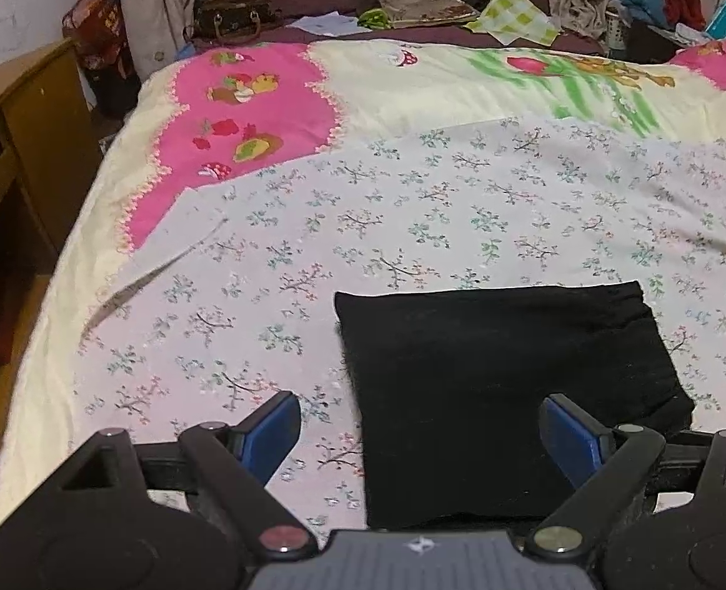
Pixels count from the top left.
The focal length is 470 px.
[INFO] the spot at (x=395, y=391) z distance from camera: 338 mm
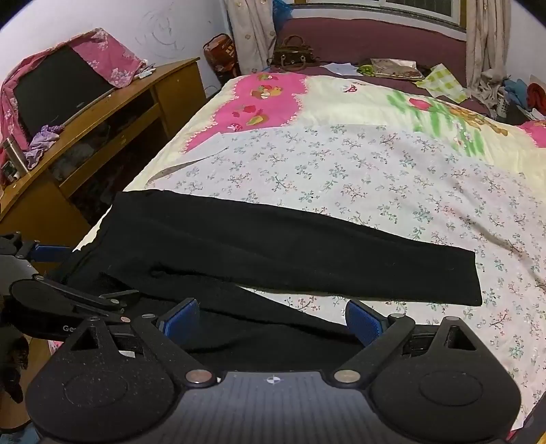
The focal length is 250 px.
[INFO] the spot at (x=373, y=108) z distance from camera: 661 mm
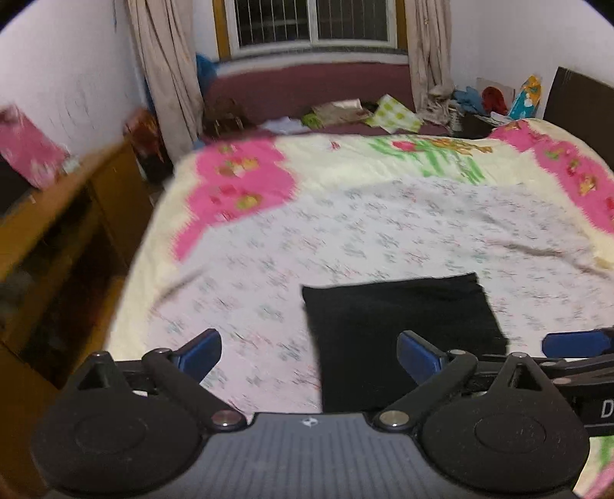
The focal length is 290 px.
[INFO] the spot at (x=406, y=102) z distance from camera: 1770 mm
